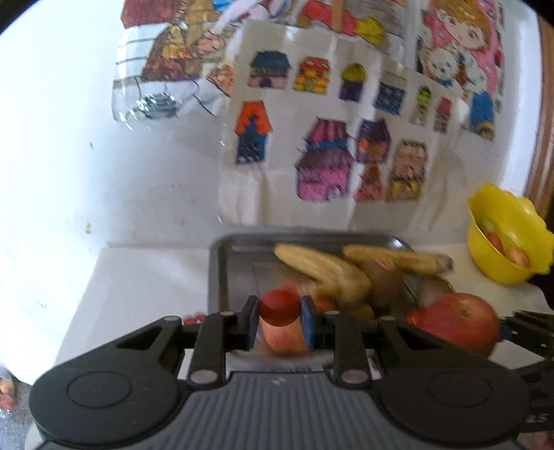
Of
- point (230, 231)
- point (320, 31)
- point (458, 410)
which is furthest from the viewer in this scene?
point (230, 231)

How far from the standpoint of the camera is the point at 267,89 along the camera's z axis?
10.45 inches

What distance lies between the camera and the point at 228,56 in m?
0.24

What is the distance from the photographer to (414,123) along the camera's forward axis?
1.042 ft

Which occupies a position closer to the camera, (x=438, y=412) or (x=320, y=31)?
(x=438, y=412)

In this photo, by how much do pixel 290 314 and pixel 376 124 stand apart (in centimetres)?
28.5

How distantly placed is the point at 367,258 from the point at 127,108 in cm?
35.1

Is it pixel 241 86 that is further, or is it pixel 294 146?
pixel 294 146

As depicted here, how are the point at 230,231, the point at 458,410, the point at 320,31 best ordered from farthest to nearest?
the point at 230,231
the point at 320,31
the point at 458,410

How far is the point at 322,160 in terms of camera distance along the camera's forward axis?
32.2cm

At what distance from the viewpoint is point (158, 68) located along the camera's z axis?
0.22 metres

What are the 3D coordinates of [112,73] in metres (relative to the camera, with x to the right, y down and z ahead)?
(-0.204, -0.202, 0.210)

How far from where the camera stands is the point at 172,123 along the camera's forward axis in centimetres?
26.5

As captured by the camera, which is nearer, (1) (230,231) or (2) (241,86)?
(2) (241,86)

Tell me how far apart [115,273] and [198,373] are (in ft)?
0.92

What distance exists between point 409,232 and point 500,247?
0.612 feet

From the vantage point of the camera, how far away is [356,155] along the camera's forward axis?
0.32m

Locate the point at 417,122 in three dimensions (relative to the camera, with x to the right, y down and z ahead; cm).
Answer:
(20.8, -17.8, 31.8)

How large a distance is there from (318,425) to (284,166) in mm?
306

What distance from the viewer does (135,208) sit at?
305 millimetres

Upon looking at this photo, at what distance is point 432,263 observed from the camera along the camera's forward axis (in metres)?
0.26

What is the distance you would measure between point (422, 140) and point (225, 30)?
0.32 metres

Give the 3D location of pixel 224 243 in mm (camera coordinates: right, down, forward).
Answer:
(-73, 4, 335)
